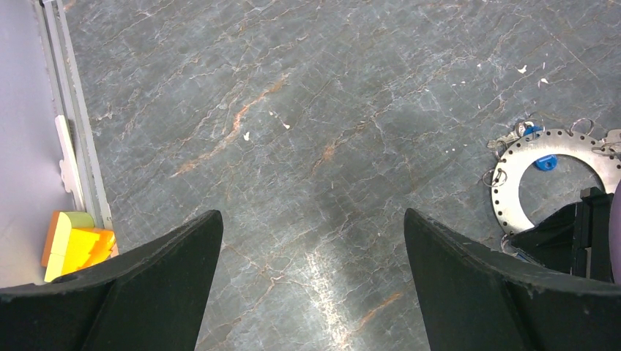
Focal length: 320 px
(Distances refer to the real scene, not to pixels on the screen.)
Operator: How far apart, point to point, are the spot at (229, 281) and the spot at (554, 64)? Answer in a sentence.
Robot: Measured in 3D, the distance from the spot at (229, 281) to the spot at (554, 64) is 0.427m.
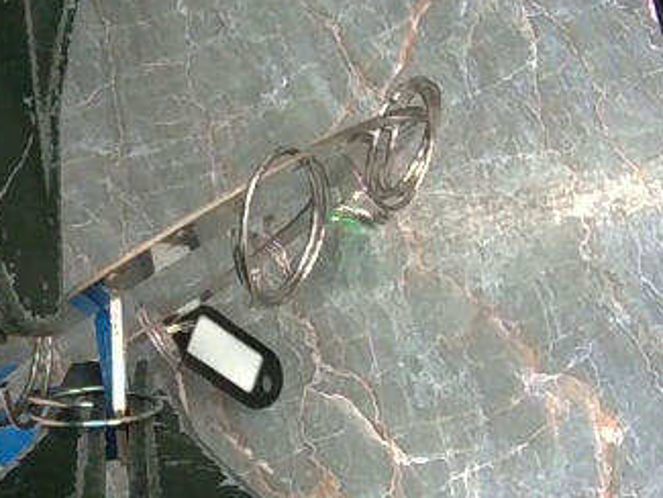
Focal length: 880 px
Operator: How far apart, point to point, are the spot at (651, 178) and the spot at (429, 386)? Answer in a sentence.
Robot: Measured in 3D, the distance from the spot at (651, 178) to the spot at (429, 386) is 0.100m.
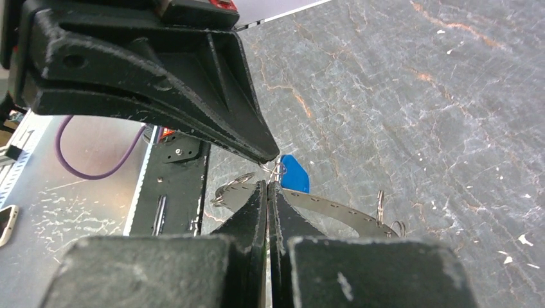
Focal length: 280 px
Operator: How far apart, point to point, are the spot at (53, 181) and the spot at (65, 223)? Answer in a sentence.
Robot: Measured in 3D, the distance from the spot at (53, 181) to the spot at (65, 223) is 0.128m.
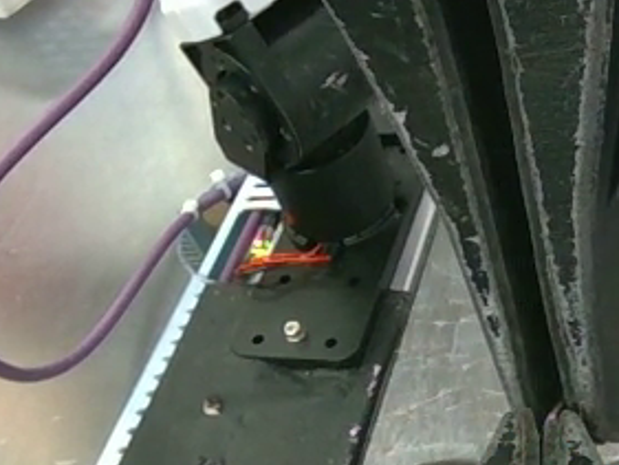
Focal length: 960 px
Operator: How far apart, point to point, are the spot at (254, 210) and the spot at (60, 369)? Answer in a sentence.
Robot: Measured in 3D, the distance from the spot at (254, 210) to the spot at (60, 369) is 0.146m.
